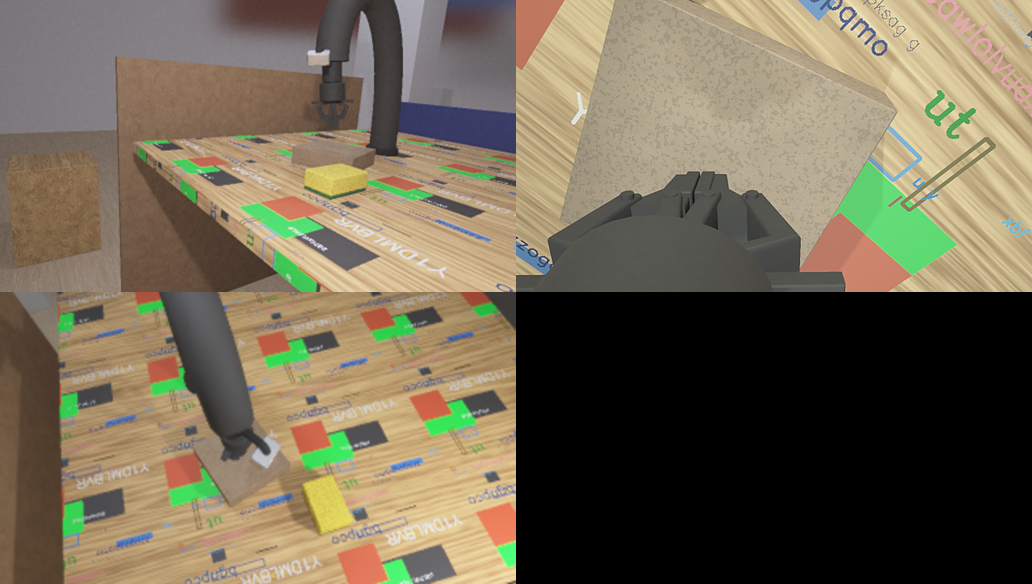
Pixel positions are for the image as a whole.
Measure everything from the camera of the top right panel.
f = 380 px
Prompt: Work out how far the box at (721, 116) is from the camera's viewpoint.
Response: 196 millimeters.

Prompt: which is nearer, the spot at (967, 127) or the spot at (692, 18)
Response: The spot at (692, 18).

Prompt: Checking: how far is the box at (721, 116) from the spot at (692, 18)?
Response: 50 millimeters.

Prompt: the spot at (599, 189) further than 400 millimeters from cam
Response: No.

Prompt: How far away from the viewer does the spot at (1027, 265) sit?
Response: 258 millimeters.

